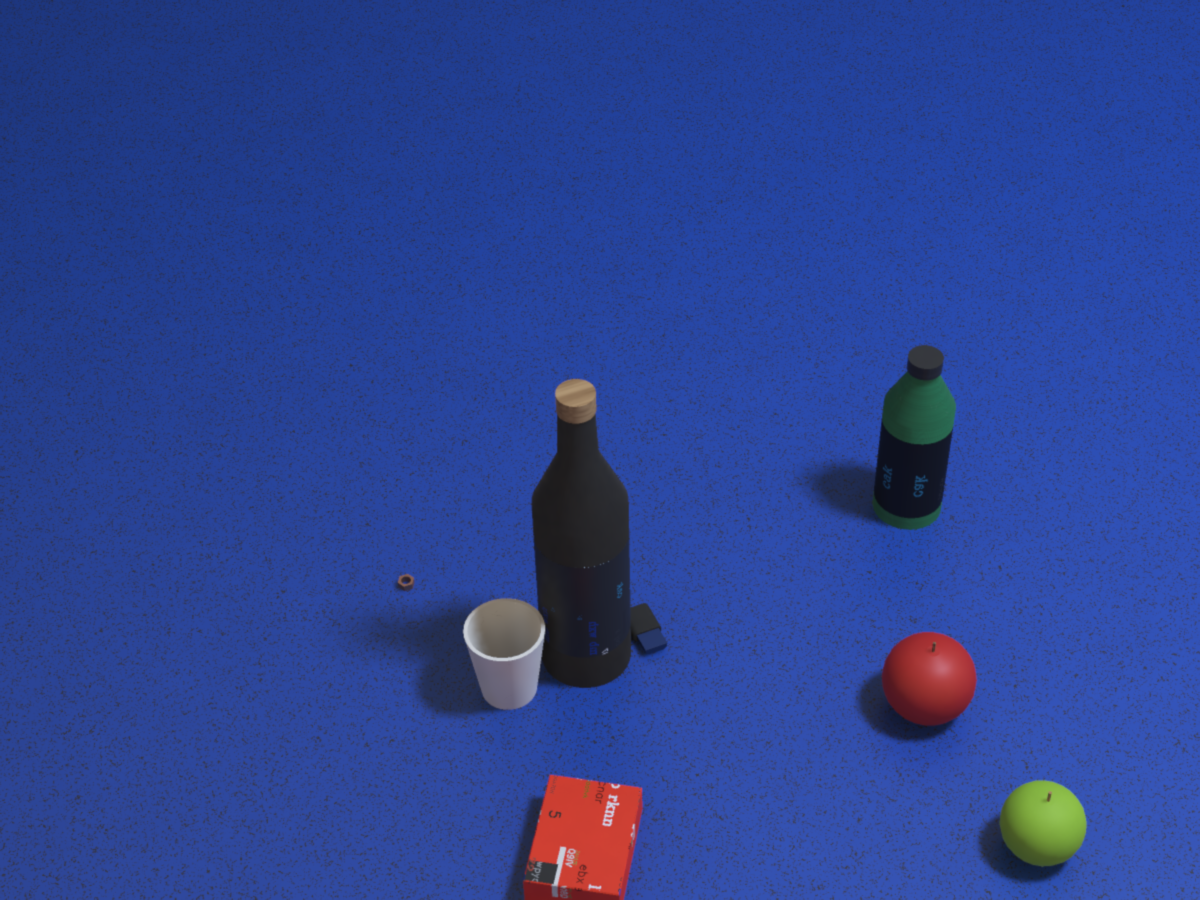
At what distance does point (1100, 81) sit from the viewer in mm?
2232

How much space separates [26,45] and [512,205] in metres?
0.68

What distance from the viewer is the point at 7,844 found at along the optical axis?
152.9cm

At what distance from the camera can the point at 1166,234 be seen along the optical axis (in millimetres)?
2034

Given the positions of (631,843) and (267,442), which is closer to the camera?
(631,843)

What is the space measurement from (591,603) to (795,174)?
74.0 centimetres

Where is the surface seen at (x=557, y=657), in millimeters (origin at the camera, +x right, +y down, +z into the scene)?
(-35, 171, 1610)

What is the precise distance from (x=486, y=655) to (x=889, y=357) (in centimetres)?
57.2

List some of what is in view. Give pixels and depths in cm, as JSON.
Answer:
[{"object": "cup", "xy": [506, 639], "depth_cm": 162.2}, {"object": "bottle", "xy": [582, 550], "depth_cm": 150.7}]

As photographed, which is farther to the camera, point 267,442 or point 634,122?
point 634,122

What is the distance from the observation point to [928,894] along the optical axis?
1.48 m

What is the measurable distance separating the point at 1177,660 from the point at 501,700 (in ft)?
1.85

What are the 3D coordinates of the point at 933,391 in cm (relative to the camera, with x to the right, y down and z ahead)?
(28.1, -4.9, 164.8)

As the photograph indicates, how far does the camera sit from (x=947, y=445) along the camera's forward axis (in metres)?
1.69

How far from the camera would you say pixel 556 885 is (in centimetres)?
145.7

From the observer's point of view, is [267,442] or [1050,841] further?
[267,442]

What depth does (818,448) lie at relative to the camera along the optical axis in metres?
1.82

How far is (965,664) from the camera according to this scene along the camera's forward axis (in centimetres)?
155.9
